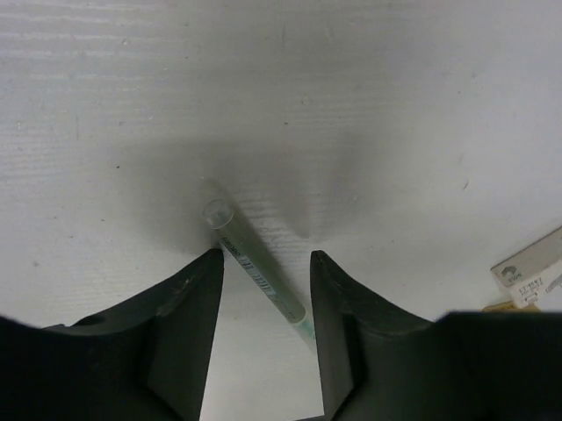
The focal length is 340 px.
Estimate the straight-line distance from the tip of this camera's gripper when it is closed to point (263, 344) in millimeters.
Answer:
75

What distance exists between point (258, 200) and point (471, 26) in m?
0.092

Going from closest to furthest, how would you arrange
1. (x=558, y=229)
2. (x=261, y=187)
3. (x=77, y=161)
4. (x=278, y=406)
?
(x=77, y=161), (x=261, y=187), (x=558, y=229), (x=278, y=406)

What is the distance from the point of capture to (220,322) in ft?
0.579

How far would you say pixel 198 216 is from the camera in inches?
5.22

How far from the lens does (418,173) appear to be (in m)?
0.141

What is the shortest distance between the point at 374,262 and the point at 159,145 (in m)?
0.115

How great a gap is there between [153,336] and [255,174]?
0.073m

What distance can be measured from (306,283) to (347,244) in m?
0.030

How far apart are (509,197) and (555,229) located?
5.0 cm

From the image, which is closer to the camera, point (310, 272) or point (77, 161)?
point (77, 161)

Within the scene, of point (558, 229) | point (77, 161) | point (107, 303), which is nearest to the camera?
point (77, 161)

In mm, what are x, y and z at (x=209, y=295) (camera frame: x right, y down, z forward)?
(-23, 27, 117)

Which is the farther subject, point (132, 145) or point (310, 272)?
point (310, 272)

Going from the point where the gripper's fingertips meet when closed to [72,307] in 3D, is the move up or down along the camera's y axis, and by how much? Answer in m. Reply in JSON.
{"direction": "down", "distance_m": 0.023}

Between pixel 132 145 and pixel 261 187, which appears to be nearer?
pixel 132 145

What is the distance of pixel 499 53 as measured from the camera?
0.116 metres

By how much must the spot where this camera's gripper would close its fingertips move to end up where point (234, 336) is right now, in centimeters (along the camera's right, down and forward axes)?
(-1.8, 4.9, 3.7)

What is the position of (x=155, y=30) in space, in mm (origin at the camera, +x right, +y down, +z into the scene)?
(-33, -50, 92)

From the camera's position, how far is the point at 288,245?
15.2cm

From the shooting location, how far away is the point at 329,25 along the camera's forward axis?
0.100 metres

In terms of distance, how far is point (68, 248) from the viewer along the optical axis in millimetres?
130

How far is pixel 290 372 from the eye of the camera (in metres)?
0.225

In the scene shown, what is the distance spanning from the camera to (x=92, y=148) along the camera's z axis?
0.355 feet

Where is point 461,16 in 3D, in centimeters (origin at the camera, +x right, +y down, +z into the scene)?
(5.7, -6.2, 10.6)

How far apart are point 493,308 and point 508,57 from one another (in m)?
0.167

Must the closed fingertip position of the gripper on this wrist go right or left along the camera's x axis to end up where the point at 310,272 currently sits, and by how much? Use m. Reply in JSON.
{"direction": "right", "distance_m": 0.019}
